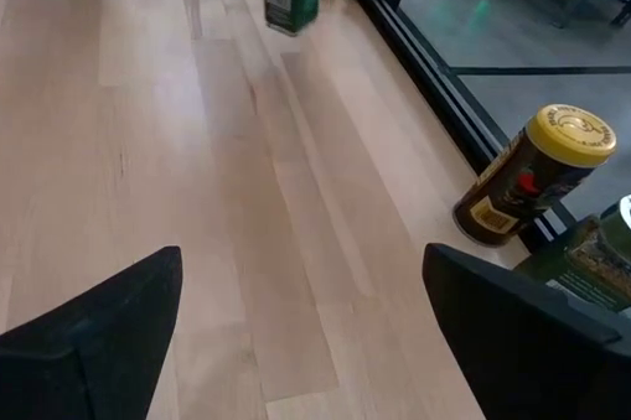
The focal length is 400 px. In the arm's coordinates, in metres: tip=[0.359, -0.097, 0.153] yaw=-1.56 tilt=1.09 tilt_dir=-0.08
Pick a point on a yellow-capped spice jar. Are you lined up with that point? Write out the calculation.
Yellow-capped spice jar: pixel (562, 145)
Going straight down, the gripper lands at: (233, 414)
Gap right in the image ~ 0.188 m
Gap up in the image ~ 0.131 m
Image right, in the arm's axes = (cos(yaw), sin(yaw)) = (cos(-1.56), sin(-1.56)) = (0.011, -1.000)
Image up, in the arm's axes = (-sin(yaw), cos(yaw)) = (1.000, 0.011)
Move = gap right * image right + gap up * image up = 0.188 * (0.011, -1.000) + 0.131 * (1.000, 0.011) = (0.133, -0.187) m
New position = tip + move = (0.359, -0.097) + (0.133, -0.187) = (0.492, -0.284) m
Distance to move = sqrt(0.133**2 + (-0.187)**2) = 0.229 m
Lined up (within 0.02 m)? 0.229 >= 0.02, so no
